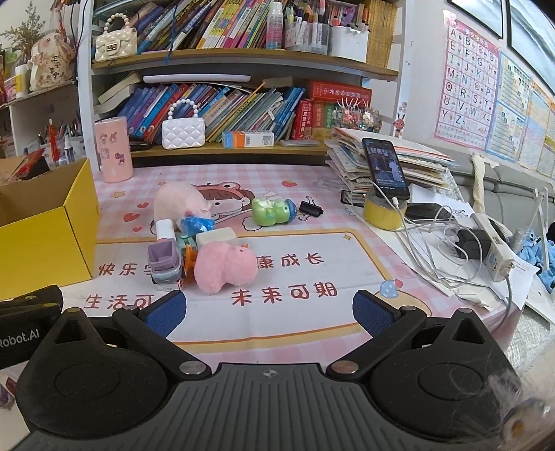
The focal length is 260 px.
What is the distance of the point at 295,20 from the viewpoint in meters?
0.54

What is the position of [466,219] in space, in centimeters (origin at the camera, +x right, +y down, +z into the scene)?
(41.7, -2.3, 42.6)

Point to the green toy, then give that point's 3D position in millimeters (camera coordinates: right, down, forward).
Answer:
[272,212], at (8, -31, 434)

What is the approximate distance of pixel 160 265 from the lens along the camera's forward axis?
275mm

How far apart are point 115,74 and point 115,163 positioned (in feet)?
1.16

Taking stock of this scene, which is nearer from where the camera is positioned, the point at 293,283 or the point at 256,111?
the point at 293,283

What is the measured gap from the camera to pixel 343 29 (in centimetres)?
52.2

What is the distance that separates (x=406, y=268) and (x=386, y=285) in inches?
2.49

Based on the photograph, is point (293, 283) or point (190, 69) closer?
point (293, 283)

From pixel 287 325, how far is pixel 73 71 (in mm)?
919

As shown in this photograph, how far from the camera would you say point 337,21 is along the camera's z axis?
52.0 cm

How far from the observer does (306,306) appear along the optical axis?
304mm

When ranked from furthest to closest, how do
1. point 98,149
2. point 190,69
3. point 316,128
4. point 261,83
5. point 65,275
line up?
point 316,128 > point 261,83 > point 190,69 > point 98,149 > point 65,275

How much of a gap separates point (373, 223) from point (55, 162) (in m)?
1.03

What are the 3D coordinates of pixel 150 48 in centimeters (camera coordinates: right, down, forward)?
(-33.7, -52.1, 54.9)

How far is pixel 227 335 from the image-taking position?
10.33 inches

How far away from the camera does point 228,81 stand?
0.67 metres

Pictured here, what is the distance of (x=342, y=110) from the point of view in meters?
0.71
